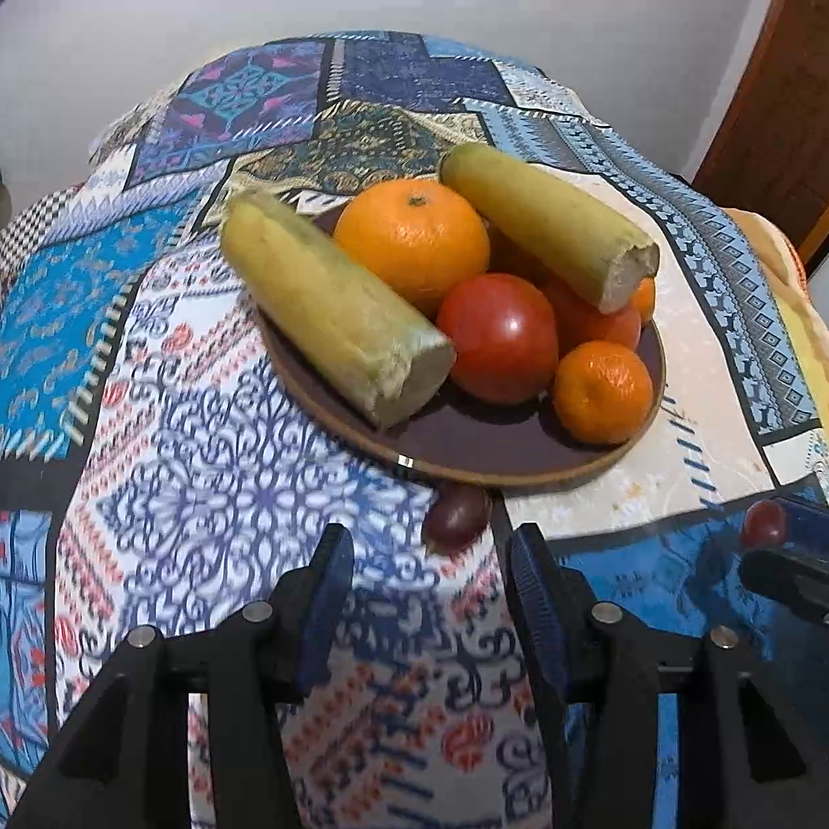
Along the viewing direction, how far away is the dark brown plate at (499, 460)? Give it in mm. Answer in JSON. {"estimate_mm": 142}
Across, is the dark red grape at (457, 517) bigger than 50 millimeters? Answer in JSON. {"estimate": false}
